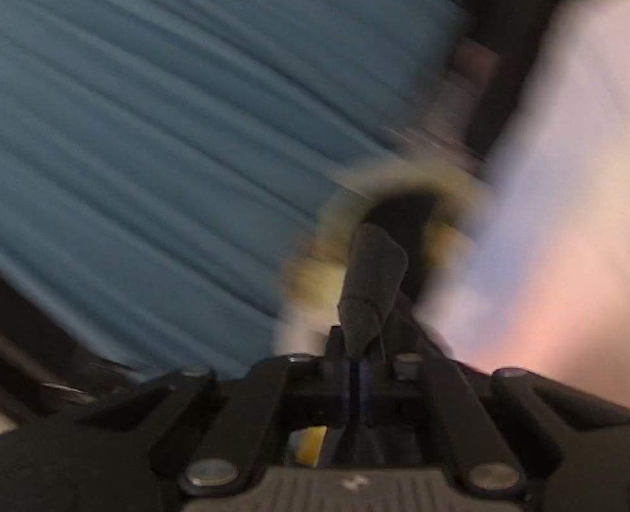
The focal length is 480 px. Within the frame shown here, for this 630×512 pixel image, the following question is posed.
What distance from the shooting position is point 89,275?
1444mm

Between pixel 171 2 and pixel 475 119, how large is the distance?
1.140 metres

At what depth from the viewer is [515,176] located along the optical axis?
464 millimetres

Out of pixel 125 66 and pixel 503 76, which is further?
pixel 125 66

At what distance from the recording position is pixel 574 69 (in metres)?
0.429

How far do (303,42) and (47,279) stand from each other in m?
1.151

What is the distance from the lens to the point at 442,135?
1275 mm

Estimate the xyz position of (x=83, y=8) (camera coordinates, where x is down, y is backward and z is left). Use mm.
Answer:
(-830, -1350, 823)

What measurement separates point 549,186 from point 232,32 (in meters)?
1.324

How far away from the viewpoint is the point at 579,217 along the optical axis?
32.6 centimetres

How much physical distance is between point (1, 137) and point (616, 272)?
5.738 ft

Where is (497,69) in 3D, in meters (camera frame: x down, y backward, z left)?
(-0.340, -0.778, -0.331)

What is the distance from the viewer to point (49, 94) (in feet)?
4.513

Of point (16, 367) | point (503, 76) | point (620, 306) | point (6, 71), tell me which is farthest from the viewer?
point (16, 367)

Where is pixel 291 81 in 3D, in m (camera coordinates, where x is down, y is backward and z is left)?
(-0.556, -1.458, 0.082)

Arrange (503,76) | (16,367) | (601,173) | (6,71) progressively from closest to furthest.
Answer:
(601,173) < (503,76) < (6,71) < (16,367)

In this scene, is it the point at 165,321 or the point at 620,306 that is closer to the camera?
the point at 620,306

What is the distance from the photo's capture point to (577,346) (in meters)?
0.275

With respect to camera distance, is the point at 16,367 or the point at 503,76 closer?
the point at 503,76

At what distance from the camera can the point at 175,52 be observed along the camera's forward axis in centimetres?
140.9

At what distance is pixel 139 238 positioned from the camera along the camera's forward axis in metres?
1.460

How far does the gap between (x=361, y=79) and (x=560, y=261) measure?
130.2 centimetres

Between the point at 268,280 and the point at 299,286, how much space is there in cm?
20.2
